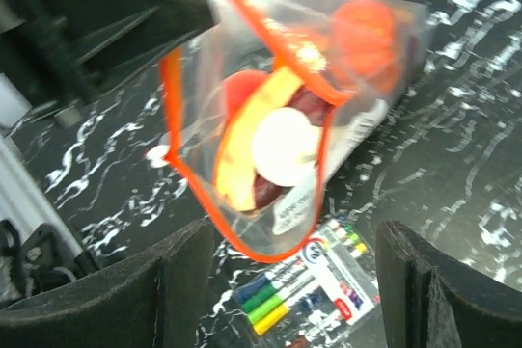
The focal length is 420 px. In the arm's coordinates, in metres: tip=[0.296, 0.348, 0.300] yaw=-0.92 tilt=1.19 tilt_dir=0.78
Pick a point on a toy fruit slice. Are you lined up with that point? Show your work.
Toy fruit slice: at (234, 170)
Spot straight below the gripper: (389, 276)
Gap right in the image ~ -0.094 m
Gap up in the image ~ 0.071 m
Image right, in the arm's axes = (cos(yaw), sin(yaw)) = (cos(-0.92), sin(-0.92)) = (0.606, -0.796)
Image up, in the arm's axes = (-sin(yaw), cos(yaw)) = (0.796, 0.606)
Move = gap right * image right + gap up * image up = -0.094 * (0.606, -0.796) + 0.071 * (0.796, 0.606) = (0.000, 0.118) m
Target = tip + move = (0.296, 0.348) + (0.000, 0.118) = (0.296, 0.466) m
Distance to move = sqrt(0.000**2 + 0.118**2) = 0.118 m
Lined up (within 0.02 m)? 0.118 >= 0.02, so no
